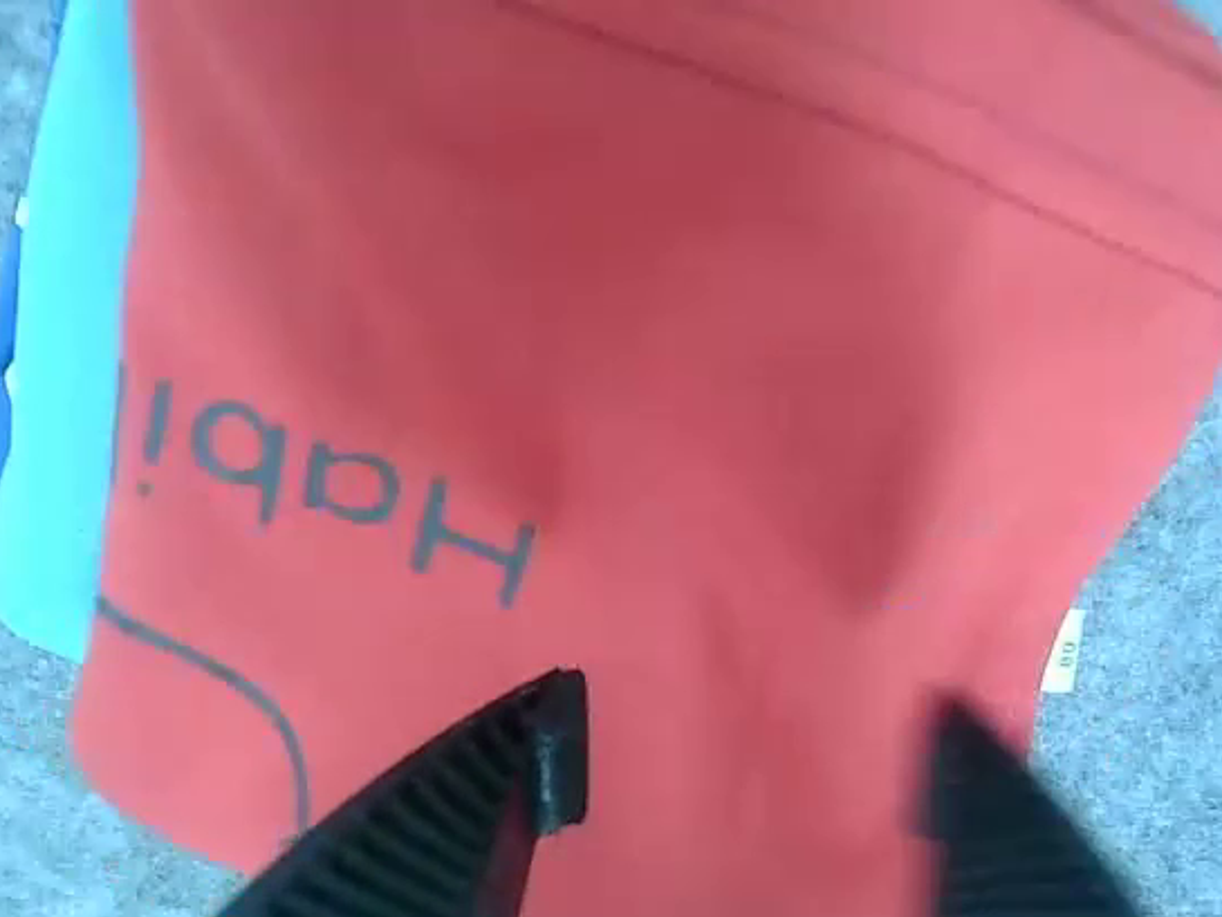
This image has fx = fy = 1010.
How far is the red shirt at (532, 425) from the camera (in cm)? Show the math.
Actual size ≈ 18.0 cm
Edges: (23, 297), (1093, 567)
Size in pixels = sqrt((1093 - 23)^2 + (567 - 297)^2) = 1104 px
Depth = focal length * actual size / size in pixels = 1010 * 18.0 / 1104 = 16.5 cm
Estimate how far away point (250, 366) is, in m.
0.15
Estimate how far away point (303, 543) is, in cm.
16.4
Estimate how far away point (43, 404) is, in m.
0.17
